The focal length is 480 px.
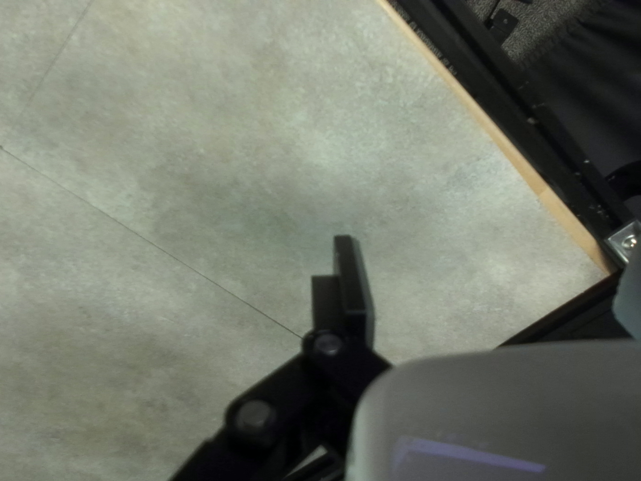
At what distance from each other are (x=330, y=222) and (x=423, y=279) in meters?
0.068

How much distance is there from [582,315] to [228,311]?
0.214 meters

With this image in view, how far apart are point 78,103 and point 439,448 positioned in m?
0.218

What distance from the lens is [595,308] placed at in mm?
285

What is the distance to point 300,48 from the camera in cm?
20.8

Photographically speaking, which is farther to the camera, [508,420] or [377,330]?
[377,330]

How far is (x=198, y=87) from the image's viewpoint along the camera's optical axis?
21.6 centimetres

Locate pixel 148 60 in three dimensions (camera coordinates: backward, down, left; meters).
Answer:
(-0.209, -0.079, 0.075)

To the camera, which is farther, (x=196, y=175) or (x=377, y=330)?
(x=377, y=330)

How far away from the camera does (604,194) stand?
0.259 m

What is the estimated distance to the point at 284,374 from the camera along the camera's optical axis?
0.106 metres

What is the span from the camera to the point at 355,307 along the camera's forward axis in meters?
0.112

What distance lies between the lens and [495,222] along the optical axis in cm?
26.2

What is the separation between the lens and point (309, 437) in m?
0.104

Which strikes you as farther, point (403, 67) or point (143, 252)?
point (143, 252)

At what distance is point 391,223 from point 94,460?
311 millimetres

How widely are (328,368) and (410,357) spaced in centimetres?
23.5

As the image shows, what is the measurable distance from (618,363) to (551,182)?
0.195m

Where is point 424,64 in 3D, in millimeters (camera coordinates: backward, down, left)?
(-214, -78, -46)

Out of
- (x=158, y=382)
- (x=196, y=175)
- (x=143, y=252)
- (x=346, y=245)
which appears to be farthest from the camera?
(x=158, y=382)

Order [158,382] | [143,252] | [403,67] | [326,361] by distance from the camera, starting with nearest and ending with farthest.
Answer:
[326,361], [403,67], [143,252], [158,382]

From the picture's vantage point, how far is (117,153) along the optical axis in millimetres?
234

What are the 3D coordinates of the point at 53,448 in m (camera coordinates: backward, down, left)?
(-0.370, 0.161, 0.208)
